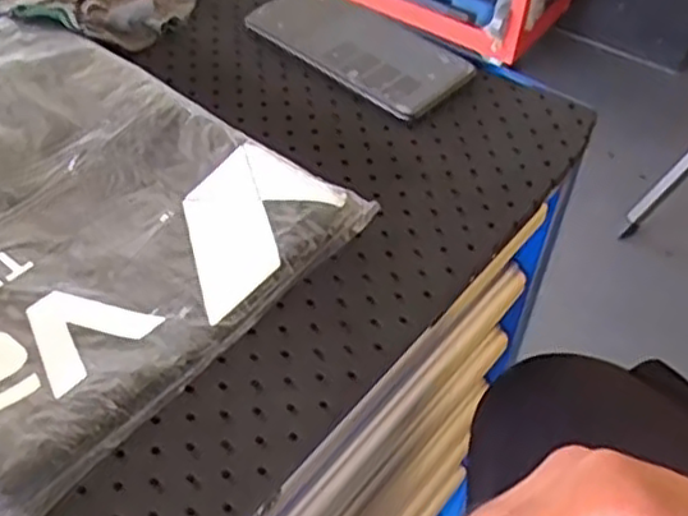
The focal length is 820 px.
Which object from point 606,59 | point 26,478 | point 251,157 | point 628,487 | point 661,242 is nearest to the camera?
point 628,487

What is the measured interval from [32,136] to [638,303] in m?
1.567

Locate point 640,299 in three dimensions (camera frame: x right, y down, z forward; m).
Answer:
(0.653, 0.092, 1.807)

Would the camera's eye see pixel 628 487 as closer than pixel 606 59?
Yes

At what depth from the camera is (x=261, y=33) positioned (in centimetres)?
59.8

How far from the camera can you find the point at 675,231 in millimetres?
1833

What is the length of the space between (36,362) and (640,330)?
1.626 meters

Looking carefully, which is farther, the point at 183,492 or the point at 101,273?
the point at 101,273

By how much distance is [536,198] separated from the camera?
499mm

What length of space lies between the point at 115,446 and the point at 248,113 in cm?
25.3

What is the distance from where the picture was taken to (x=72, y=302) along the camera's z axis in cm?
42.3

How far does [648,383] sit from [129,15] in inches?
17.07

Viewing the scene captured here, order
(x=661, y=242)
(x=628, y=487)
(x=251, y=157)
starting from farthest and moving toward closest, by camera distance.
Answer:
(x=661, y=242), (x=251, y=157), (x=628, y=487)

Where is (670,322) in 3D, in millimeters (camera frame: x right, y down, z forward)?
(725, 143, 1818)

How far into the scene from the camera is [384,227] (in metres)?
0.477

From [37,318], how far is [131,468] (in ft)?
0.314

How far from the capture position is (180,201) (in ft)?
1.537

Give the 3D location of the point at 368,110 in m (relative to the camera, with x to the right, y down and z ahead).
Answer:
(0.017, -0.098, 0.546)

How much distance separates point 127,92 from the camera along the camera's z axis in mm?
521

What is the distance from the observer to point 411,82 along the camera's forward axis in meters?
0.557

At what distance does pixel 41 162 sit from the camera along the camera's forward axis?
487mm

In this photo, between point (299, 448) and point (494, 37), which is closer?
point (299, 448)

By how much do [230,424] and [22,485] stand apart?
0.308ft
